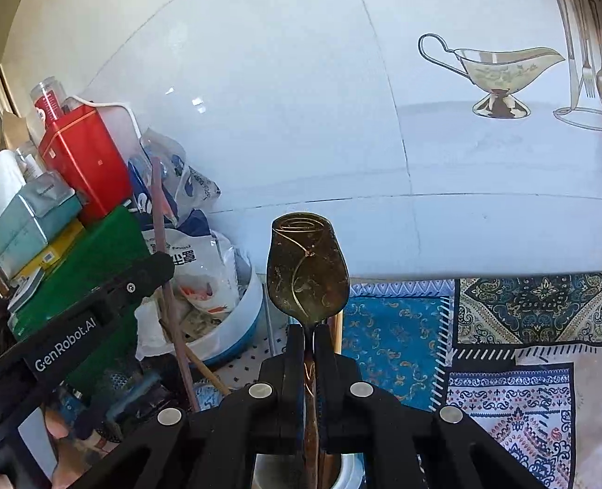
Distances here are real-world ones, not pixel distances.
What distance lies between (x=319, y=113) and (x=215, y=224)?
245mm

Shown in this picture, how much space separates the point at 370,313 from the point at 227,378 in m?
0.216

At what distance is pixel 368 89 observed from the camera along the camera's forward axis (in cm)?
22.7

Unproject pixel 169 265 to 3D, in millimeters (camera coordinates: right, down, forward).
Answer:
(-81, 12, 163)

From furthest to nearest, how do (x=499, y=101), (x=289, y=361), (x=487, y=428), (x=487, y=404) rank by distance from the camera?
(x=487, y=404), (x=487, y=428), (x=499, y=101), (x=289, y=361)

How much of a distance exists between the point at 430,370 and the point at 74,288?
494 millimetres

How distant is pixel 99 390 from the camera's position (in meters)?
0.320

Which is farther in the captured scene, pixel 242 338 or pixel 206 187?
pixel 242 338

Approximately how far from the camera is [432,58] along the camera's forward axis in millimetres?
185

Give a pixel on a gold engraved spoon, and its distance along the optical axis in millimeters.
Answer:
[307,272], 117 millimeters

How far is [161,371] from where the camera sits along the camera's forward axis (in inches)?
13.34

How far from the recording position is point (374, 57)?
0.204 metres

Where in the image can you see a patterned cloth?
[545,351]

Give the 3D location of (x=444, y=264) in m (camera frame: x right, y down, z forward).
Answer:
(0.175, 0.022, 0.320)

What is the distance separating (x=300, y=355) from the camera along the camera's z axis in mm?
96

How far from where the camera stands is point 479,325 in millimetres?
310

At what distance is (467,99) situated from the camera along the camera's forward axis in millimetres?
195

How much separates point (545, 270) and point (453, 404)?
0.646 ft

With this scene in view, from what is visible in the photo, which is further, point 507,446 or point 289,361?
point 507,446
